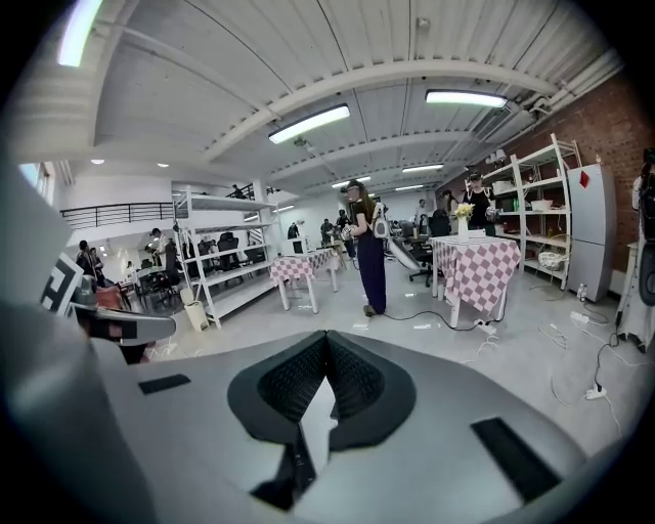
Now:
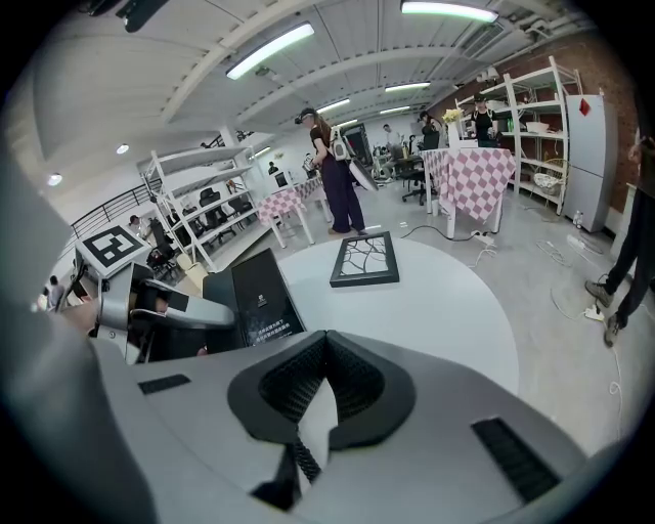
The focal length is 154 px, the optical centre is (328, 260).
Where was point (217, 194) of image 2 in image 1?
[236, 241]
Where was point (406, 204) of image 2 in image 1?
[413, 284]
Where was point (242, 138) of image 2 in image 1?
[270, 192]
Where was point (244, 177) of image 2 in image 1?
[264, 230]
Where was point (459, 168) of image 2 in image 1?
[466, 263]
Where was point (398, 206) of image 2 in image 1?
[404, 285]
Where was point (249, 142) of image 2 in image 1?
[275, 199]
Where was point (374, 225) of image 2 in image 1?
hidden
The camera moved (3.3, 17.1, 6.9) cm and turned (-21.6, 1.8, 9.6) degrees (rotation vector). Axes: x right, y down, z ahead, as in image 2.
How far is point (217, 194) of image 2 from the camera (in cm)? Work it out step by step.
Match in image 1: (236, 241)
Lens distortion: too large to triangulate
Estimated depth ≈ 260.8 cm
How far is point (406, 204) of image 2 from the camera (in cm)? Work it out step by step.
Match in image 1: (413, 284)
Lens distortion: too large to triangulate
Estimated depth ≈ 224.5 cm
